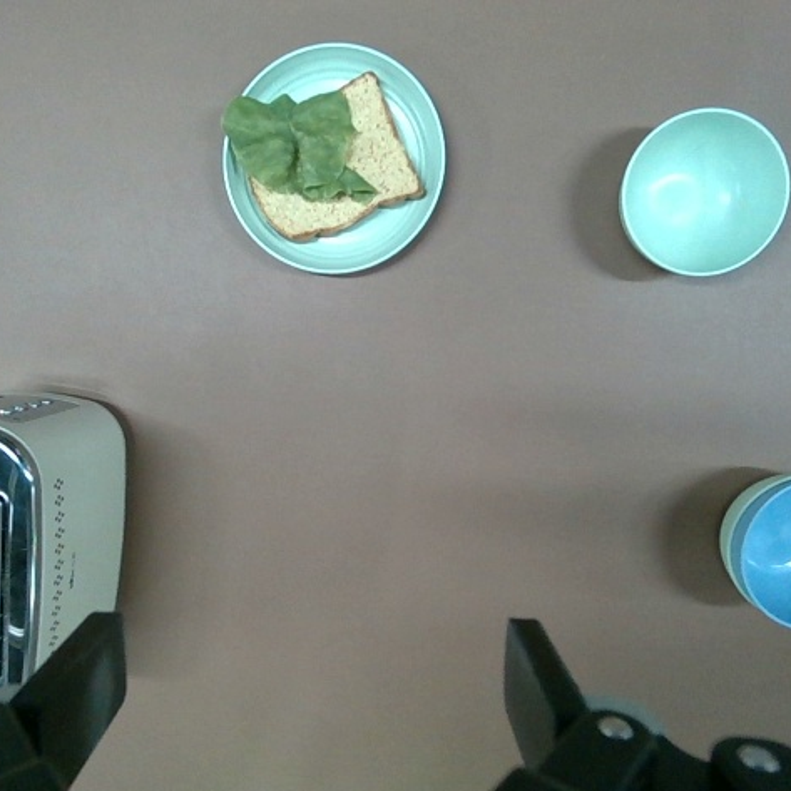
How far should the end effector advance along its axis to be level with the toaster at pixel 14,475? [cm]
30.7 cm
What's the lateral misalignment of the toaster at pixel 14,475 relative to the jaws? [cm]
Left 24.1 cm
